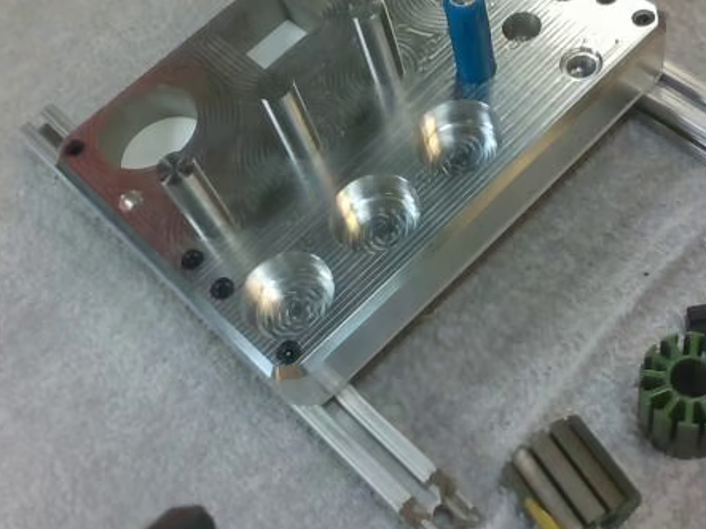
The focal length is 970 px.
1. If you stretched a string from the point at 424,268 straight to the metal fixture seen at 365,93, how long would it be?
It's about 10 centimeters.
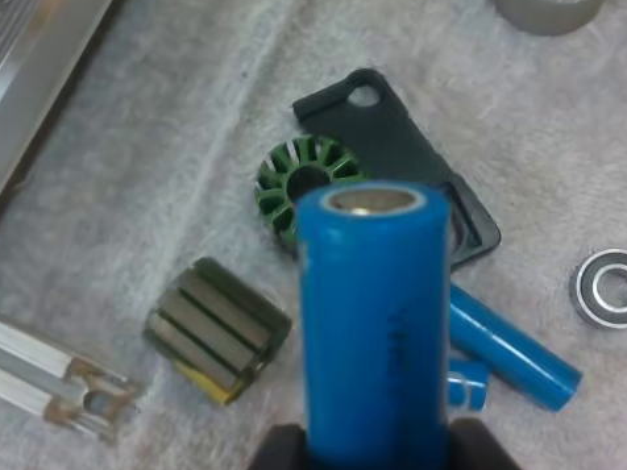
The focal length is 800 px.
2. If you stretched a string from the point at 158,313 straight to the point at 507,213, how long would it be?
It's about 14 centimeters.
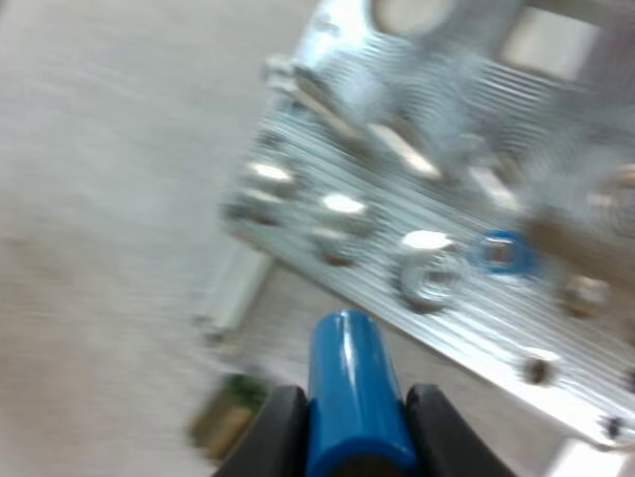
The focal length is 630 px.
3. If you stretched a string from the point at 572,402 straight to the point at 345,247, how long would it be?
It's about 13 centimeters.
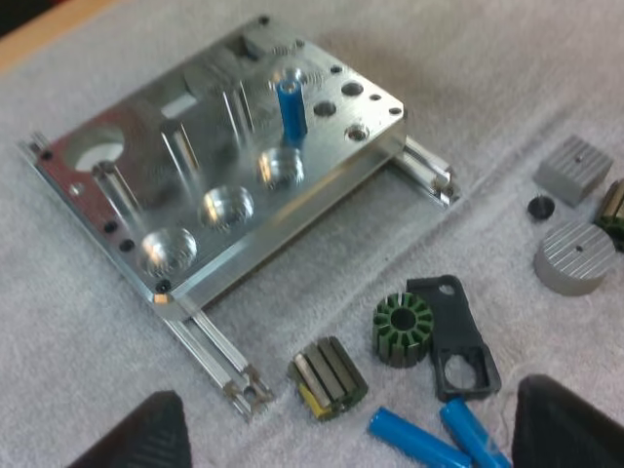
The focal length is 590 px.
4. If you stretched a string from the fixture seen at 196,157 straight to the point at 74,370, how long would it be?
It's about 18 centimeters.
